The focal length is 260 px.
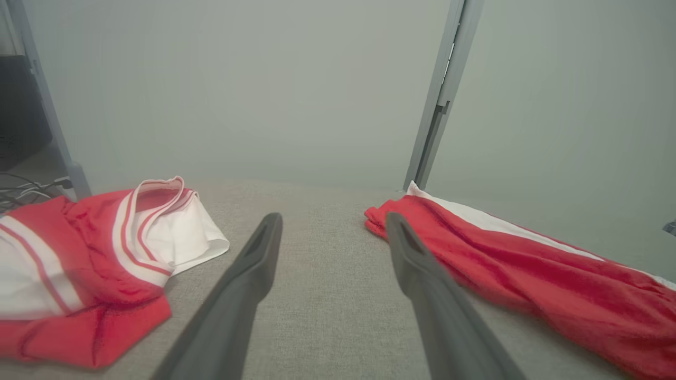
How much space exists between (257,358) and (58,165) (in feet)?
2.89

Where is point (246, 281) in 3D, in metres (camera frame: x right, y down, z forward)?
(-0.025, 0.027, 0.072)

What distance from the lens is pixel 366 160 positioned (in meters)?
0.72

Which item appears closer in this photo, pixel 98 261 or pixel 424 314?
pixel 424 314

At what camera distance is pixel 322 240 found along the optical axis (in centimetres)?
29.7

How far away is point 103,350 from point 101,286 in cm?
4.2

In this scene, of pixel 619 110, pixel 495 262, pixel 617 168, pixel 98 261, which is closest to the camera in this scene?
pixel 98 261

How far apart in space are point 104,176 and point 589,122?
1.34 meters

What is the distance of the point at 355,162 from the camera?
72.0 cm

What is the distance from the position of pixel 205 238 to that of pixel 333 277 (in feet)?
0.43

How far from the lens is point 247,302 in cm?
7.0

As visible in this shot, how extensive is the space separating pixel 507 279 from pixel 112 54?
83.2cm

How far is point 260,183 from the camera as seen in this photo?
433 mm

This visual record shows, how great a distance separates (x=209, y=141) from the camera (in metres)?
0.67

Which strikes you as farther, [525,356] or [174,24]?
[174,24]

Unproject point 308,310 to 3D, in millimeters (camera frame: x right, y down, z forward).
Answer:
(-23, 103, 215)

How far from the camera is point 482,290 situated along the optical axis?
236 millimetres

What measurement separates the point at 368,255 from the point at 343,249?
0.093ft

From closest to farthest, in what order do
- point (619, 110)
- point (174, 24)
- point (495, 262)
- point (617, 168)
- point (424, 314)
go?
1. point (424, 314)
2. point (495, 262)
3. point (174, 24)
4. point (619, 110)
5. point (617, 168)

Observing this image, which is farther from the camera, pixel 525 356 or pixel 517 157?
pixel 517 157

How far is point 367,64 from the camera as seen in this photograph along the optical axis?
2.001ft

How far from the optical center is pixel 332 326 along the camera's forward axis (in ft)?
0.67

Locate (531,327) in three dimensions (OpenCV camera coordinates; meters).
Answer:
(0.169, 0.124, 0.221)
